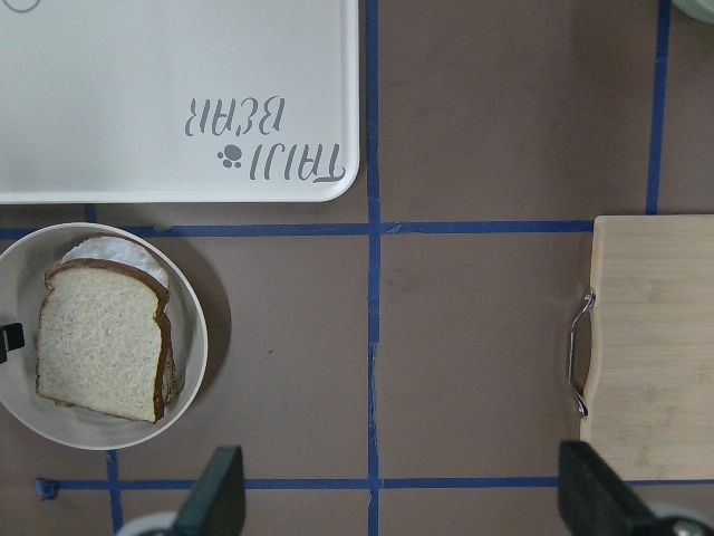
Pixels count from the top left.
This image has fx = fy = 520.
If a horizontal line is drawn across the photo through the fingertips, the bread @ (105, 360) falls above it.
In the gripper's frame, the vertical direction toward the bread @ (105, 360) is down.
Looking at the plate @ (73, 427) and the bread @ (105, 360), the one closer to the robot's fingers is the bread.
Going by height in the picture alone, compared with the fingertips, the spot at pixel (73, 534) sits lower.
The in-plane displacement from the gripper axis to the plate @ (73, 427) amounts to 26.8 cm left and 11.7 cm down.
